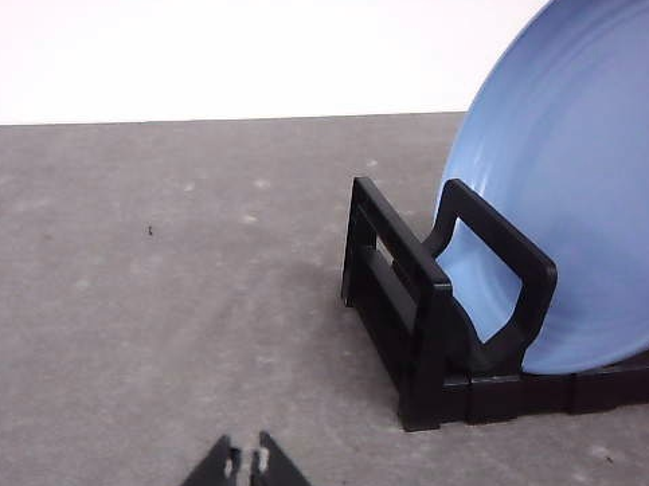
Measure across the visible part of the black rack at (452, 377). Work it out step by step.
True span: about 10.5 cm
Opposite edges: (486, 203), (509, 420)
Apparent span = sqrt((509 - 486)^2 + (420 - 203)^2) = 218 px
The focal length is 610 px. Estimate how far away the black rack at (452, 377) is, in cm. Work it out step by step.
Distance from the camera = focal length * true span / apparent span = 610 * 10.5 / 218 = 29.4 cm
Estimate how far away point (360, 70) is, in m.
0.688
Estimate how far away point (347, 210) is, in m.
0.490
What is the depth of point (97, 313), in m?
0.370
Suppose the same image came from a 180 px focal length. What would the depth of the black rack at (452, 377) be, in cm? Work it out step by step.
Distance from the camera = focal length * true span / apparent span = 180 * 10.5 / 218 = 8.7 cm
